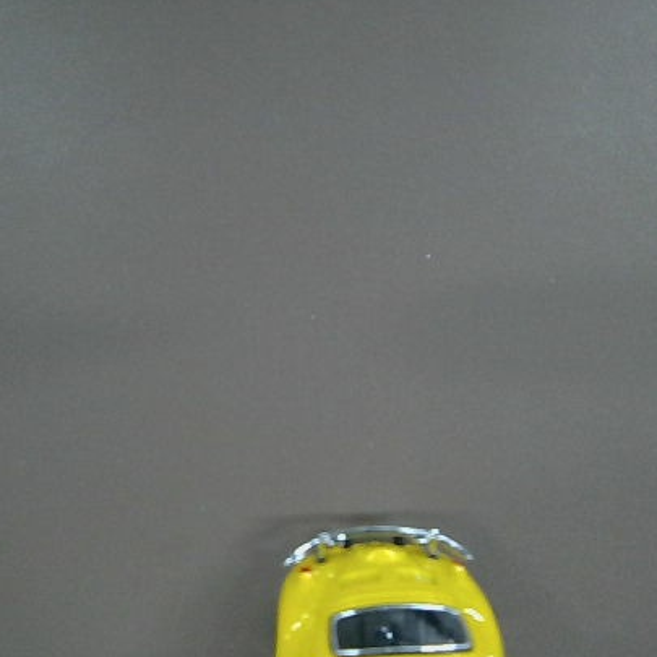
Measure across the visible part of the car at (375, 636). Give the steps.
Physical size ~ 4.3 cm
Opposite edges: (276, 636), (500, 636)
Size in the image = 500 - 276 = 224 px
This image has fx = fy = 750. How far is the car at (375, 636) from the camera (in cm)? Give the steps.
Distance from the camera = focal length * physical size / size in the image = 750 * 4.3 / 224 = 14.4 cm
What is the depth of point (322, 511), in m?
0.18
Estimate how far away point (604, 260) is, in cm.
21.5
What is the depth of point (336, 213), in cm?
21.9
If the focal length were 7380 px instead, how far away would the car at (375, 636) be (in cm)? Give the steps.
Distance from the camera = focal length * physical size / size in the image = 7380 * 4.3 / 224 = 141.7 cm
